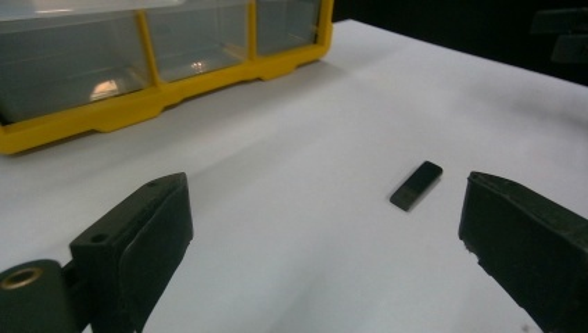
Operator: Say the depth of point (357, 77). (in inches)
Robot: About 16.6 inches
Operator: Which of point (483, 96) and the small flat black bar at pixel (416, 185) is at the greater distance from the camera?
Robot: Point (483, 96)
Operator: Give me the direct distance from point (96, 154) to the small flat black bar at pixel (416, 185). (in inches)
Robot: About 10.4 inches
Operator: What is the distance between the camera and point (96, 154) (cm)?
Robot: About 24.9 centimeters
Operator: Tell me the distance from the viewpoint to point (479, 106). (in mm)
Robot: About 385 millimeters
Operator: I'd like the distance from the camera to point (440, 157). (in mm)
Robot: About 290 millimeters
